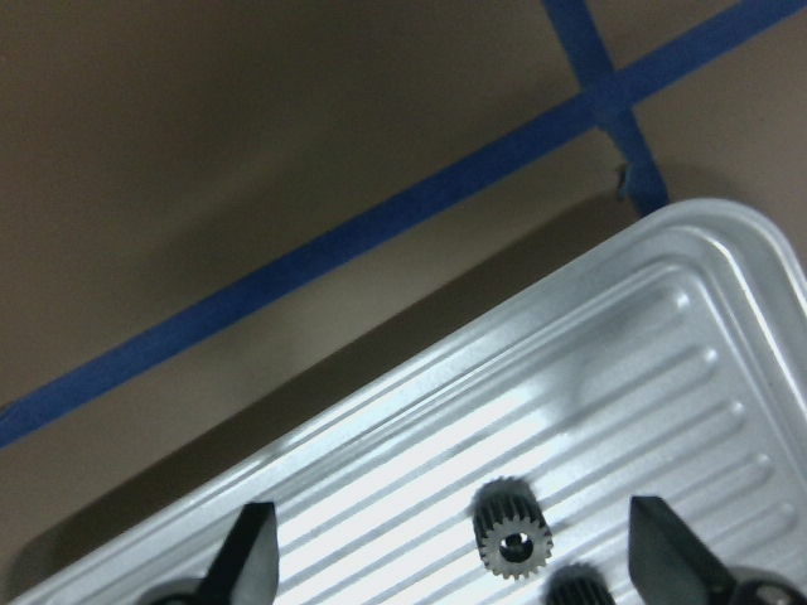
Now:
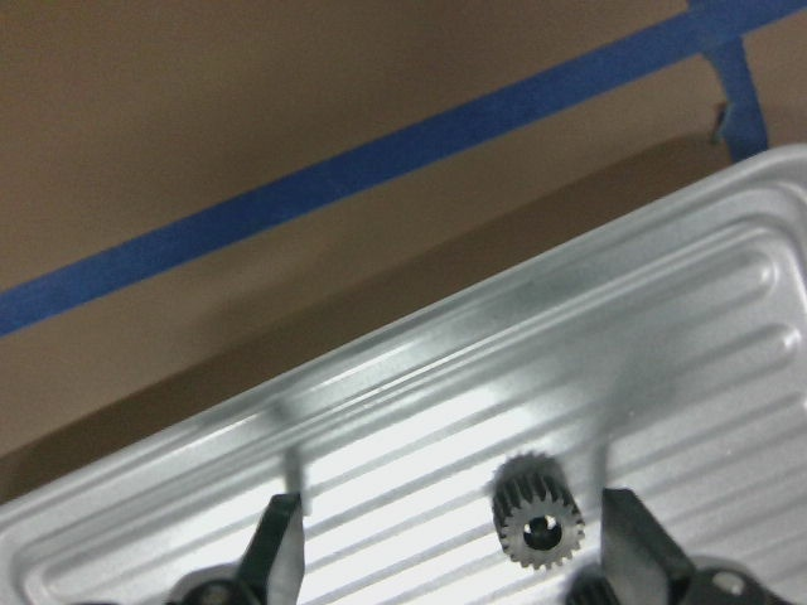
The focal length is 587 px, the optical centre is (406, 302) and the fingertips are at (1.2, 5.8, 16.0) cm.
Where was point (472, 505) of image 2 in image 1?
[455, 528]
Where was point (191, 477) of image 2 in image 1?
[206, 533]
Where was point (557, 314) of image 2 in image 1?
[506, 358]
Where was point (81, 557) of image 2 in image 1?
out of view
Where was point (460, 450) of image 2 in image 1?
[437, 483]
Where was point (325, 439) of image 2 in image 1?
[317, 488]
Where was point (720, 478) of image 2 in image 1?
[666, 481]
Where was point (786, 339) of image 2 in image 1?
[706, 357]
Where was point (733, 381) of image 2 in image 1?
[665, 398]
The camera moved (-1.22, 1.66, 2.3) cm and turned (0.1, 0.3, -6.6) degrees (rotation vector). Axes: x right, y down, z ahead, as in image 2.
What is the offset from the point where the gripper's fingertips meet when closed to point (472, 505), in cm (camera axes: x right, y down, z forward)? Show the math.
Match in image 1: (455, 528)
Lens distortion: small
Corrected for the turn = (455, 528) rotated by (-0.1, -0.3, 6.6) degrees = (426, 533)
Disparity in x = 426 − 472 = -46 px
Pixels from centre = 426 − 406 = 20 px
Depth = (focal length × move right − pixels from centre × move ahead) / disparity = (587 × (-1.22) − 20 × 2.3) / (-46) = (-716.14 − 46) / (-46) = -762.14 / (-46) = 16.6 cm
Right of the camera = (x − centre x) × depth / focal length = (472 − 406) × 16.6 / 587 = 1.9 cm
Down from the camera = (y − centre y) × depth / focal length = (505 − 302) × 16.6 / 587 = 5.7 cm
Offset = (right, down, depth) − fingertips = (1.9, 5.7, 16.6) − (1.2, 5.8, 16.0) = (0.7, -0.1, 0.6) cm
Between the fingers? maybe
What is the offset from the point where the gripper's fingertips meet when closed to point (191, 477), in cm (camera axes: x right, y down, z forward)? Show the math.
Match in image 1: (206, 533)
Lens distortion: small
Corrected for the turn = (206, 533) rotated by (-0.1, -0.3, 6.6) degrees = (177, 510)
Disparity in y = 510 − 477 = 33 px
Pixels from centre = 510 − 302 = 208 px
Depth = (focal length × move down − pixels from centre × move ahead) / disparity = (587 × 1.66 − 208 × 2.3) / 33 = (974.42 − 478.4) / 33 = 496.02 / 33 = 15.0 cm
Right of the camera = (x − centre x) × depth / focal length = (191 − 406) × 15.0 / 587 = -5.5 cm
Down from the camera = (y − centre y) × depth / focal length = (477 − 302) × 15.0 / 587 = 4.5 cm
Offset = (right, down, depth) − fingertips = (-5.5, 4.5, 15.0) − (1.2, 5.8, 16.0) = (-6.7, -1.3, -1.0) cm
Between the fingers? no
